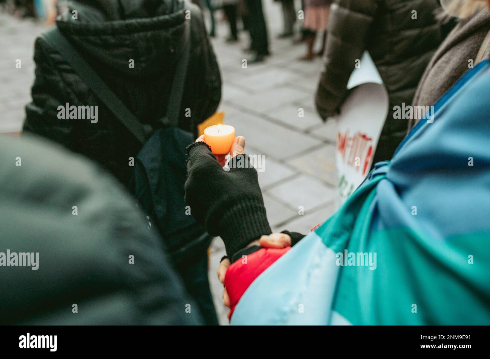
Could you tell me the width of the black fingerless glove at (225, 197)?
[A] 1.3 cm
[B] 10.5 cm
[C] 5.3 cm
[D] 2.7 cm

B

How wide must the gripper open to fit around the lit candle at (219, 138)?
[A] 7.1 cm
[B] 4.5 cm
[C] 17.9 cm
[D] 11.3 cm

B

